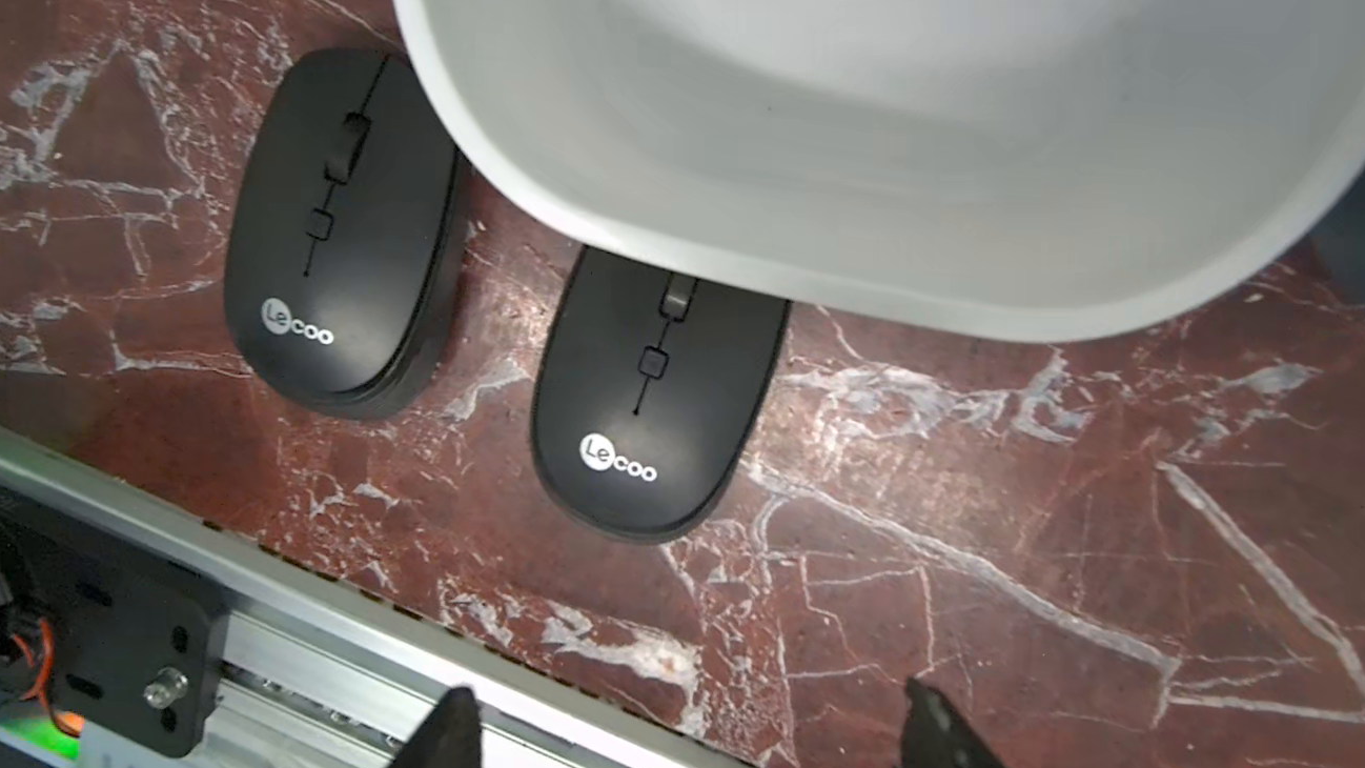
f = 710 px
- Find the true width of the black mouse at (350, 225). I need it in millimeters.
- 60 millimeters
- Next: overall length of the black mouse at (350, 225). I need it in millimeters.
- 90 millimeters end to end.
